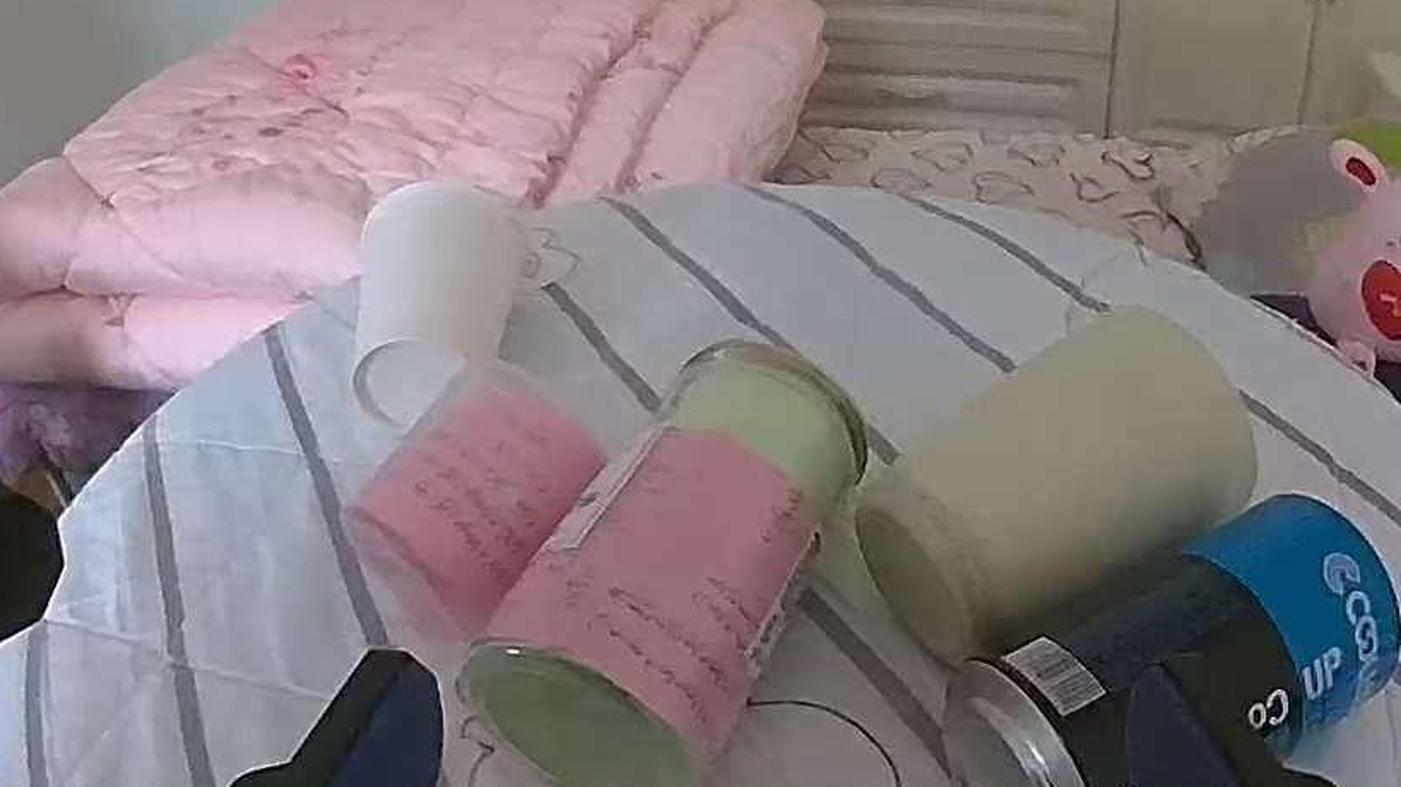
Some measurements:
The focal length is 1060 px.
Query: To turn away from the white paper cup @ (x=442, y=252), should the wrist camera pan left or right?
Result: Right.
Query: Would you be wrong to say the white paper cup is in neither the centre nor the right of the picture?
Result: No.
